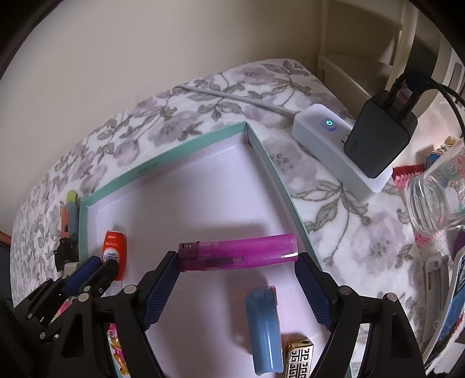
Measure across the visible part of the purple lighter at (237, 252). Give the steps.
Physical size ≈ 1.9 cm
Edge pixels: (236, 239), (239, 268)
Size in the image = √((239 − 236)² + (268 − 239)²) = 29 px
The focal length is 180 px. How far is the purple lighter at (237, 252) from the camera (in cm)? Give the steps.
Distance from the camera = focal length × physical size / size in the image = 180 × 1.9 / 29 = 11.8 cm
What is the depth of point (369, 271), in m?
0.124
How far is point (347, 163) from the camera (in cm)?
13.8
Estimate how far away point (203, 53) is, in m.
0.247
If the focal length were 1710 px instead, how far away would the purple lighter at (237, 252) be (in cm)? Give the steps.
Distance from the camera = focal length × physical size / size in the image = 1710 × 1.9 / 29 = 112.0 cm
